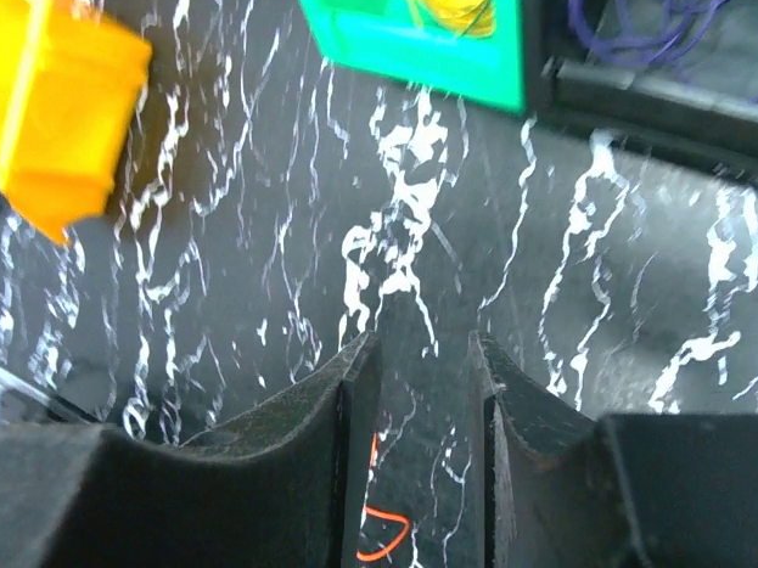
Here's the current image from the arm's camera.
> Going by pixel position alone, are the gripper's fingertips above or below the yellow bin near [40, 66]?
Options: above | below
below
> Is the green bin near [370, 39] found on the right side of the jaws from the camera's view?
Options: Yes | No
No
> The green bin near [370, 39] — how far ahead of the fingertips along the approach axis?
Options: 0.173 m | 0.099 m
0.173 m
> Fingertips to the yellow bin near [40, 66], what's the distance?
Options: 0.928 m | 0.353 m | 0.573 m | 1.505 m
0.353 m
